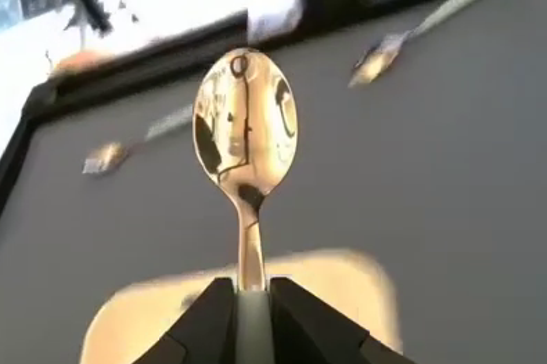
(1) my fingertips and the spoon at (244, 128), less than 3 cm apart? Answer in JSON.
Solution: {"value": false}
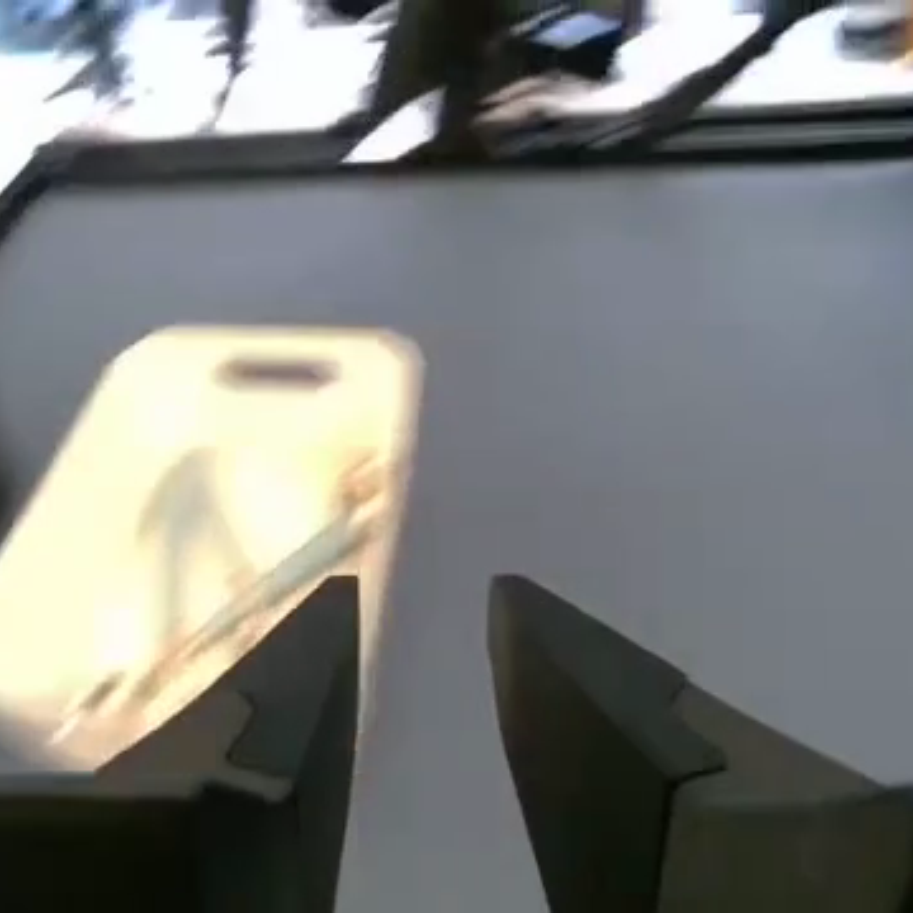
(2) my fingertips and the white tray at (171, 549), less than 60 cm apart? Answer in JSON.
Solution: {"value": true}
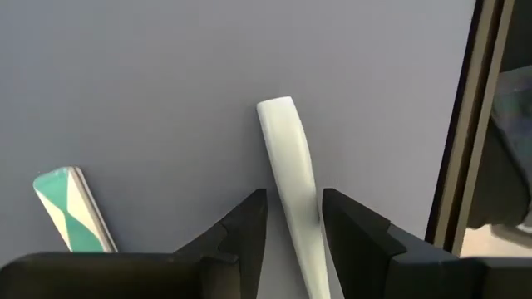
(3) my fingertips and the pale utensil handle at (291, 169), less than 3 cm apart? Answer in JSON.
Solution: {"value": true}
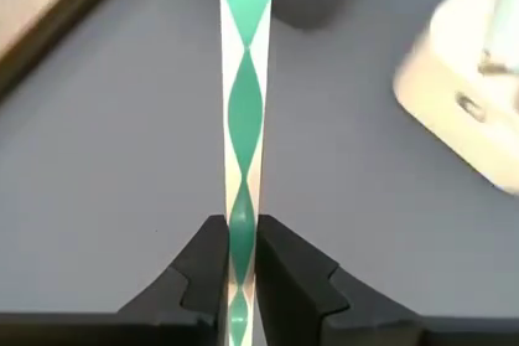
(4) my fingertips and the slim spoon handle at (245, 120), less than 8.6 cm apart? Answer in JSON.
Solution: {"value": true}
